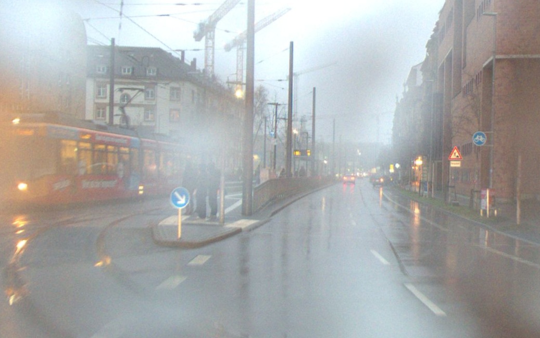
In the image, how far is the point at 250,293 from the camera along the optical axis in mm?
17627

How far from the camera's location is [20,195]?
29358mm

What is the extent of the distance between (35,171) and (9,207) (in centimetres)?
146

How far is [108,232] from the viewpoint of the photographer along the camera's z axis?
17.4 m

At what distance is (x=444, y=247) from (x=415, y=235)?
1829mm

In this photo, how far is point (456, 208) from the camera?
46.8 m

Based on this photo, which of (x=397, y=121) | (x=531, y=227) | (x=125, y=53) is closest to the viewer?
(x=125, y=53)

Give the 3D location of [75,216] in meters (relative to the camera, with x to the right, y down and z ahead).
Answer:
(-3.93, 0.92, 17.49)

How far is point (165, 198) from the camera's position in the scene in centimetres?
1777

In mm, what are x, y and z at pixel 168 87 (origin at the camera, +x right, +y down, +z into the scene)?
(-2091, -1601, 17692)

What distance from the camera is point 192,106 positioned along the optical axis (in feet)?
58.3

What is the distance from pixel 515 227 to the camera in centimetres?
2981

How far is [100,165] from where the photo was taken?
17.6 meters

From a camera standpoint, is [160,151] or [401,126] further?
[401,126]

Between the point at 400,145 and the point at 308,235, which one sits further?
the point at 400,145

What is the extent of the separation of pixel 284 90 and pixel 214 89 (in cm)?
147

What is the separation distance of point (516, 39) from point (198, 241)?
3682 centimetres

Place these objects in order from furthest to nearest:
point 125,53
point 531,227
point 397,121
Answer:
1. point 397,121
2. point 531,227
3. point 125,53

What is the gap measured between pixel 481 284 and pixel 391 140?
1373cm

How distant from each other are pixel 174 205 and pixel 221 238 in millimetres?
1177

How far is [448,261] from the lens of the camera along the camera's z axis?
159 ft

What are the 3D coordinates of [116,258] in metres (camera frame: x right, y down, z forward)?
(-3.11, 1.75, 17.47)

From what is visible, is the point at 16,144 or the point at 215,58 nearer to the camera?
the point at 215,58
